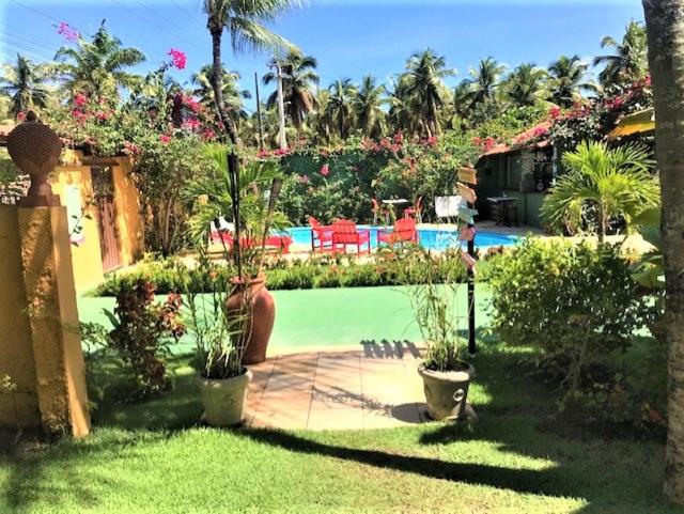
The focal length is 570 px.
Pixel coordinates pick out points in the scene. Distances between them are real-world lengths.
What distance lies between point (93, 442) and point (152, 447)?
1.40 ft

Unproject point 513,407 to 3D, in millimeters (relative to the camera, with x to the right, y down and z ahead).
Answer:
(1290, 1133, 4281)

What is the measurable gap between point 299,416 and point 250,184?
2.19 m

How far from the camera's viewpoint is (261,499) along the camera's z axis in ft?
10.1

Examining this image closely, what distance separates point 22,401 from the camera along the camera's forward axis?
4043 millimetres

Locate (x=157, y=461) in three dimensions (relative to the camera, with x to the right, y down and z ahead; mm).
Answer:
(-1159, 1283, 3578)

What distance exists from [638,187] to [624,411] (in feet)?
6.05

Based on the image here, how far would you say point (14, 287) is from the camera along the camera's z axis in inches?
153

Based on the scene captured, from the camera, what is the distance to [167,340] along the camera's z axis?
19.0 feet

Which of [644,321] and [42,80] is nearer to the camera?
[644,321]

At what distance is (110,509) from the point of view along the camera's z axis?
9.97 feet

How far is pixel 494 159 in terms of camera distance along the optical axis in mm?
21578

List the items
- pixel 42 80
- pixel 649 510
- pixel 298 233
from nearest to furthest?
1. pixel 649 510
2. pixel 298 233
3. pixel 42 80

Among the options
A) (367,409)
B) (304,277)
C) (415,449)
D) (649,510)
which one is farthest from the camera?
(304,277)

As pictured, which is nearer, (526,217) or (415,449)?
(415,449)

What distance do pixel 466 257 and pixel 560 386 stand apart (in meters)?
1.24

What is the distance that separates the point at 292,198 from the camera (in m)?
19.9

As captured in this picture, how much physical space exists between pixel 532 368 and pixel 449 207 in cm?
158

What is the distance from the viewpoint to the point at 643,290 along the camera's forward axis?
4012 mm

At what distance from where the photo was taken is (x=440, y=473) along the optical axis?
3330mm

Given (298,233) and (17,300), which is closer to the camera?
(17,300)

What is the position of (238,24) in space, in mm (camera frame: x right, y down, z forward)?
(-3031, -6848, 16734)

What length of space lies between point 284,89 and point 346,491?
45.9 metres
